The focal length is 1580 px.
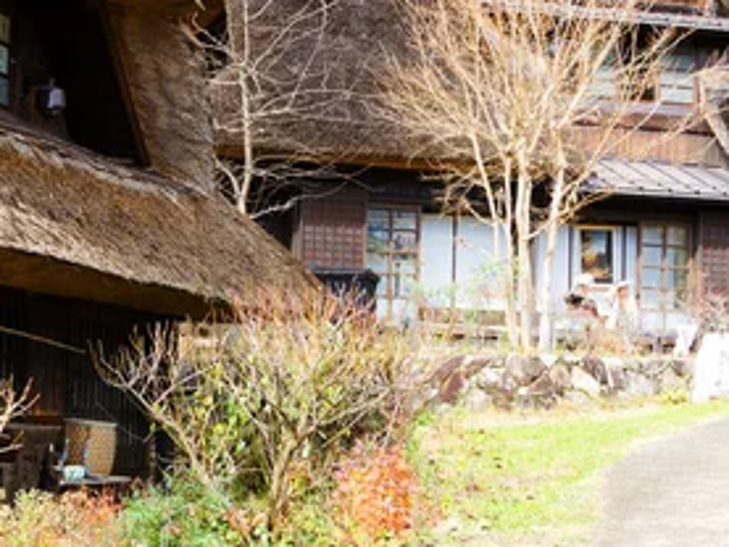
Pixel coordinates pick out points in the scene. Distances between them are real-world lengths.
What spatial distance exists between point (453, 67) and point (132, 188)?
8382 millimetres

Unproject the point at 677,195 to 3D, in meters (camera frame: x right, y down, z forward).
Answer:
(4.47, -1.11, 22.77)

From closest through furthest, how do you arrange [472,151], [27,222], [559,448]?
1. [27,222]
2. [559,448]
3. [472,151]

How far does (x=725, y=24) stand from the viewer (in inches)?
940

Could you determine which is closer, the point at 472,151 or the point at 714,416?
the point at 714,416

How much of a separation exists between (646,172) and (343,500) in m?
13.6

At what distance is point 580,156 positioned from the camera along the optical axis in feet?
73.1

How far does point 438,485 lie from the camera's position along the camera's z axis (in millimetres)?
12155

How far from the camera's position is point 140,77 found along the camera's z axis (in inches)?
547

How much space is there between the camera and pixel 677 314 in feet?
77.7

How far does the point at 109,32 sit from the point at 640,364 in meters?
8.00

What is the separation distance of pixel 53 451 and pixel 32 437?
31.1 inches

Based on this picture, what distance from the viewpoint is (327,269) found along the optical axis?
70.6ft

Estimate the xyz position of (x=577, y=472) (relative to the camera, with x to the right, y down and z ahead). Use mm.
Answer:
(1740, 1623, 13066)

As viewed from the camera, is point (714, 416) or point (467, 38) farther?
point (467, 38)

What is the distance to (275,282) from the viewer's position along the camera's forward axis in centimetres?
1397

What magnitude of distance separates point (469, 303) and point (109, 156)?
945 cm

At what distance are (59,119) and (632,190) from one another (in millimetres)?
10860

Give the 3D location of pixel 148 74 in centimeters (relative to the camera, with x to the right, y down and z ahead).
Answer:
(-194, -179, 1408)

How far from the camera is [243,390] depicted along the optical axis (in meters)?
11.1

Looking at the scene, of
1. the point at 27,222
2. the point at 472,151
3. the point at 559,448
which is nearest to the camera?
the point at 27,222

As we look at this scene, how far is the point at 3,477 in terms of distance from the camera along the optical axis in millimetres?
11413
